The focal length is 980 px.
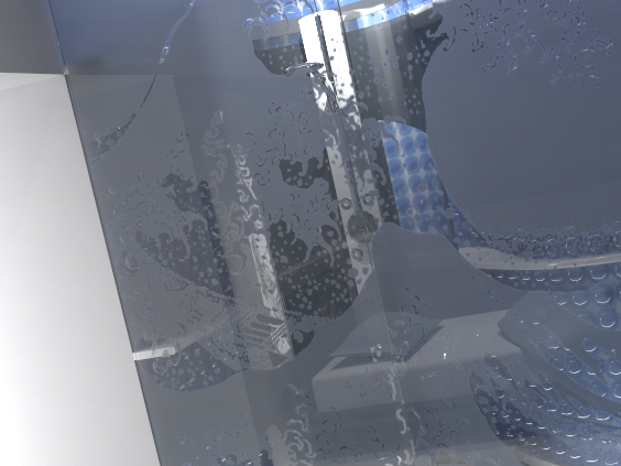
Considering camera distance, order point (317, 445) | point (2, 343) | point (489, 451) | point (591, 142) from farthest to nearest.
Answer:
point (2, 343)
point (317, 445)
point (489, 451)
point (591, 142)

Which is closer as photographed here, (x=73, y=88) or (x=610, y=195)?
(x=610, y=195)

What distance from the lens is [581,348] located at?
10.8 feet

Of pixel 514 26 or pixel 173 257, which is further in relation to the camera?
pixel 173 257

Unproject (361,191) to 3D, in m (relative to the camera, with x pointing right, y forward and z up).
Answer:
(0.18, 3.47, 0.15)

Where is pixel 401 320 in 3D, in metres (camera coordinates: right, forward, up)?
(0.33, 3.49, -0.31)

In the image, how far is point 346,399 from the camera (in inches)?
143

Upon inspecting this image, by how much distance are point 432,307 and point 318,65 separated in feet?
3.11

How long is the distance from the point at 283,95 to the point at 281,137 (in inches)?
5.9

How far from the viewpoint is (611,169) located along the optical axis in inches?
125

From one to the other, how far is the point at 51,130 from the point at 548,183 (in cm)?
191

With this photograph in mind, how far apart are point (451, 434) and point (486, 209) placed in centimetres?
83

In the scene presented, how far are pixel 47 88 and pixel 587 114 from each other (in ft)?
6.68

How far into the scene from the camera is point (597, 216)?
3217 mm

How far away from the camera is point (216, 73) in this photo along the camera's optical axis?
142 inches

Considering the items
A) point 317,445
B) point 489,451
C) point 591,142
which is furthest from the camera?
point 317,445

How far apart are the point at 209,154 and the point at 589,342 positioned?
1528 millimetres

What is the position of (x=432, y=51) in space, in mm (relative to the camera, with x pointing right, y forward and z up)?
(415, 3312, 620)

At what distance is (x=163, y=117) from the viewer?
369cm

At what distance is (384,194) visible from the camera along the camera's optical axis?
344 cm

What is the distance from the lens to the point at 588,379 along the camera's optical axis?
3306 millimetres

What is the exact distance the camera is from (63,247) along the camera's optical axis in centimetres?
393

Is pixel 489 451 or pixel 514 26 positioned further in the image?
pixel 489 451
